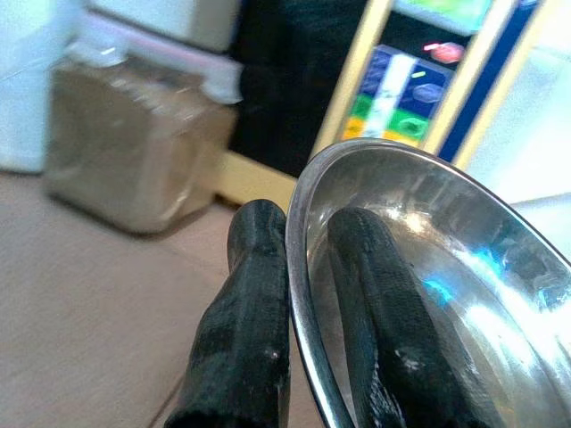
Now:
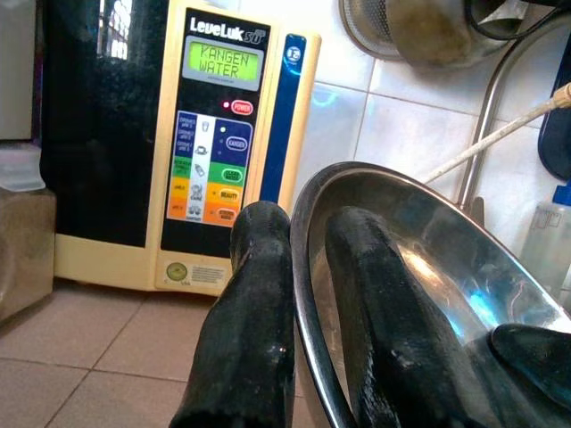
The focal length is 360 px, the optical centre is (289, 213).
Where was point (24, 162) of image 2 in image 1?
[225, 74]
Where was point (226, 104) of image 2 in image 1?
[428, 47]
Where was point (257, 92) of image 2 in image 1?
[468, 38]
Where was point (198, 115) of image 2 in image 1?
[394, 55]
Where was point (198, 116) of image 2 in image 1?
[394, 56]
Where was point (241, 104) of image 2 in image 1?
[447, 50]
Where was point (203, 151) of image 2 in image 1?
[387, 95]
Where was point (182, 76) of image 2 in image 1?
[390, 8]
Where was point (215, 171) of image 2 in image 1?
[395, 119]
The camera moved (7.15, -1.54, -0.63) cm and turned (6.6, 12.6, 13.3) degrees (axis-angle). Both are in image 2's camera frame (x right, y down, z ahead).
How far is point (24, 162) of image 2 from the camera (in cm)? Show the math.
Same point in image 1: (225, 74)
Lens distortion: small
Without the rotation = (225, 74) rotated by (-6.6, -12.6, -13.3) degrees = (115, 139)
Parallax in x = 115 − 24 = 91 px
Pixels from centre = 115 − 289 = -174 px
Depth = (focal length × move right − pixels from centre × move ahead) ÷ parallax = (360 × 7.15 − (-174) × (-0.63)) ÷ 91 = (2574 − 109.62) ÷ 91 = 2464.38 ÷ 91 = 27.1 cm
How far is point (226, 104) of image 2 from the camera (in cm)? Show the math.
Same point in image 1: (428, 47)
Lens distortion: small
Without the rotation = (428, 47) rotated by (-6.6, -12.6, -13.3) degrees = (306, 85)
Parallax in x = 306 − 226 = 80 px
Pixels from centre = 306 − 289 = 17 px
Depth = (focal length × move right − pixels from centre × move ahead) ÷ parallax = (360 × 7.15 − 17 × (-0.63)) ÷ 80 = (2574 − (-10.71)) ÷ 80 = 2584.71 ÷ 80 = 32.3 cm
